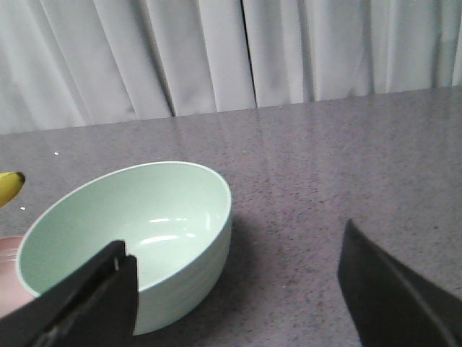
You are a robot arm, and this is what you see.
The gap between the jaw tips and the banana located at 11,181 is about 36.9 centimeters.
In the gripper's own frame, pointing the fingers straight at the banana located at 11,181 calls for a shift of 24.4 centimeters left and 8.4 centimeters down.
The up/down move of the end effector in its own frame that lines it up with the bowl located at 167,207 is 12.6 centimeters down.
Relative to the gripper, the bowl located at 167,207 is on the left.
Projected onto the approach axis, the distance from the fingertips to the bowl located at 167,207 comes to 28.1 centimeters.
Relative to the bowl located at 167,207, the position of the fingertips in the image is lower.
